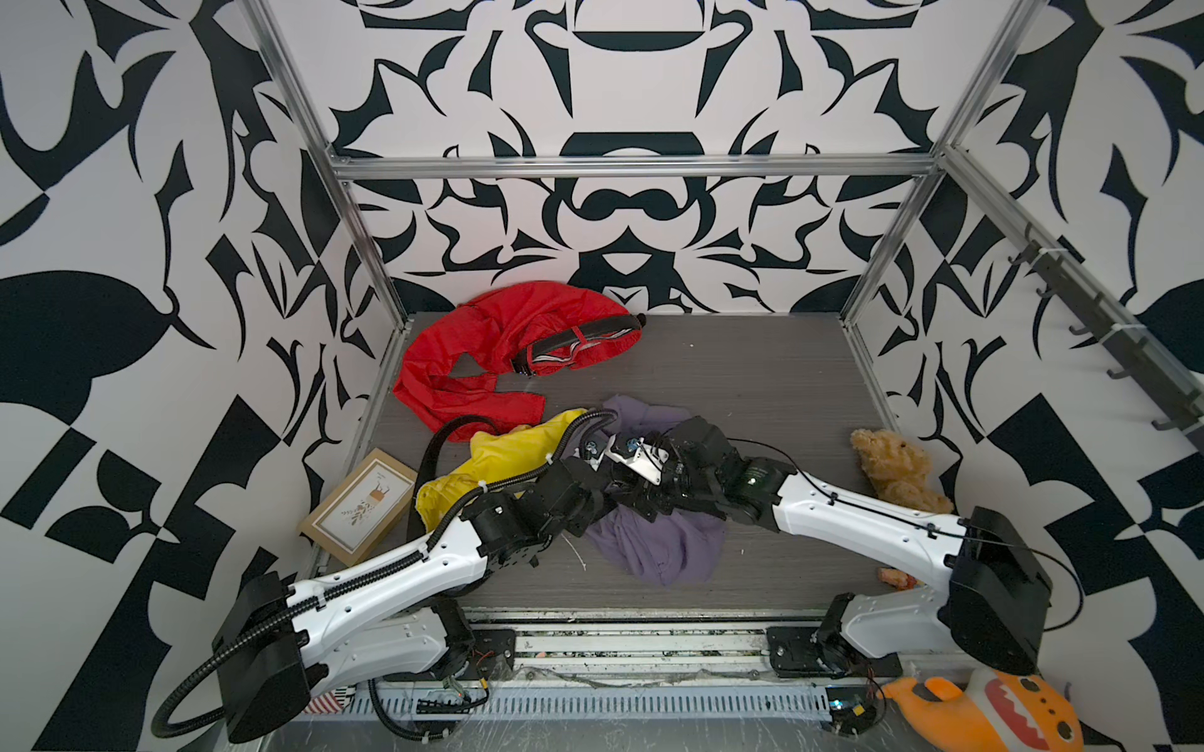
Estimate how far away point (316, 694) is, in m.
0.470
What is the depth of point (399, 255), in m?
1.125
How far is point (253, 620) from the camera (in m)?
0.417
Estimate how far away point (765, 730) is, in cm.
69.6
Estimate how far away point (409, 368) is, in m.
0.968
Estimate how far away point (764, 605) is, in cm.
80.6
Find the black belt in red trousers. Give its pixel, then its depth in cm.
(522, 363), 103.7 cm
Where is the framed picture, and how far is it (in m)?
(358, 510), 0.895 m
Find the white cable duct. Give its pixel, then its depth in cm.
(573, 702), 71.7 cm
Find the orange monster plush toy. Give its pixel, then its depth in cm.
(992, 711), 64.9 cm
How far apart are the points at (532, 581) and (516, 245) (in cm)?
71.9
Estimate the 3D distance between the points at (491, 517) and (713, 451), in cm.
28.1
